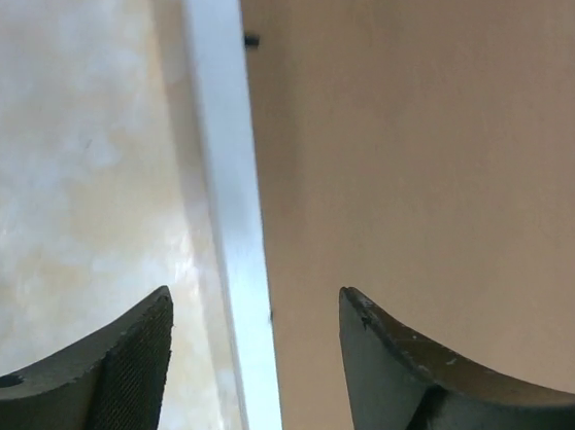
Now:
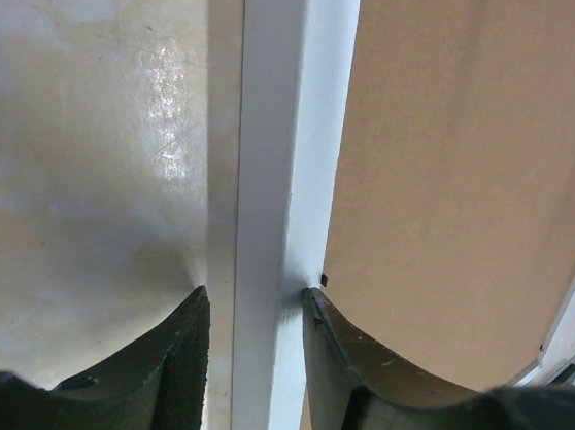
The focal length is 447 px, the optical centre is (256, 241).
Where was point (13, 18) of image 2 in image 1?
[60, 175]
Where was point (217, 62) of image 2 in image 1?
[184, 179]
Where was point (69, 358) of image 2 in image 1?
hidden
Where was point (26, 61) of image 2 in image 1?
[68, 194]
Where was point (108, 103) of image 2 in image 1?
[115, 210]
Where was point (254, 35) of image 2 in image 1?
[202, 162]
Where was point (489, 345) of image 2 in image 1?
hidden
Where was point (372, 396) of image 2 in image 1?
on the gripper
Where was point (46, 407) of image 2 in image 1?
on the gripper
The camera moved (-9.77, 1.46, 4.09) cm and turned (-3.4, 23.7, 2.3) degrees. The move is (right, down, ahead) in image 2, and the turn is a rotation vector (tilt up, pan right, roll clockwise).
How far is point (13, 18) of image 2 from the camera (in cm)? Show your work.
Same point in image 1: (60, 175)
Lens distortion: small
Corrected for the turn = (60, 175) rotated by (3.4, -23.7, -2.3) degrees = (-240, 134)
Parallax in x = -240 - 13 = -253 px
Pixels from centre = -240 - 256 = -496 px
Depth = (focal length · move right - pixels from centre · move ahead) / parallax = (447 · (-9.77) - (-496) · 4.09) / (-253) = (-4367.19 - (-2028.64)) / (-253) = -2338.55 / (-253) = 9.2 cm
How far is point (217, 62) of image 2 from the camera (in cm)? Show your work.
Same point in image 1: (184, 179)
Lens distortion: small
Corrected for the turn = (184, 179) rotated by (3.4, -23.7, -2.3) degrees = (-39, 145)
Parallax in x = -39 - 217 = -256 px
Pixels from centre = -39 - 256 = -295 px
Depth = (focal length · move right - pixels from centre · move ahead) / parallax = (447 · (-9.77) - (-295) · 4.09) / (-256) = (-4367.19 - (-1206.55)) / (-256) = -3160.64 / (-256) = 12.3 cm
